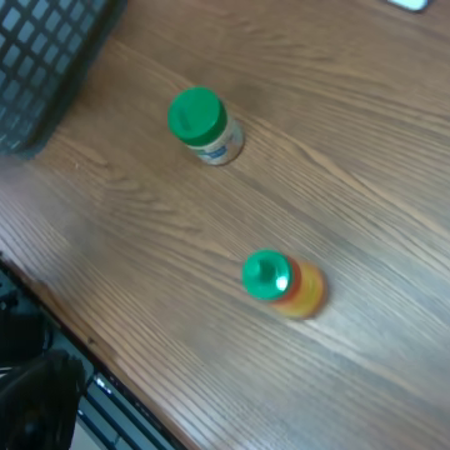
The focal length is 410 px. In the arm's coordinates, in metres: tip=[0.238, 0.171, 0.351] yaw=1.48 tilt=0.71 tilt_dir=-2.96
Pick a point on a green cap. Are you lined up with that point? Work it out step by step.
Green cap: at (196, 113)
Going straight down, the gripper lands at: (359, 337)
Offset right in the picture ≈ -0.171 m
Offset up in the picture ≈ 0.247 m
Picture right, in the arm's axes = (cos(yaw), sin(yaw)) = (cos(1.48), sin(1.48)) = (0.091, 0.996)
Picture up, in the arm's axes = (-sin(yaw), cos(yaw)) = (-0.996, 0.091)
Move = offset right × picture right + offset up × picture up = -0.171 × (0.091, 0.996) + 0.247 × (-0.996, 0.091) = (-0.262, -0.148) m
Target = tip + move = (0.238, 0.171) + (-0.262, -0.148) = (-0.024, 0.023) m
Distance to move = √((-0.262)² + (-0.148)²) = 0.301 m
Lined up (within 0.02 m)? 0.301 ≥ 0.02, so no
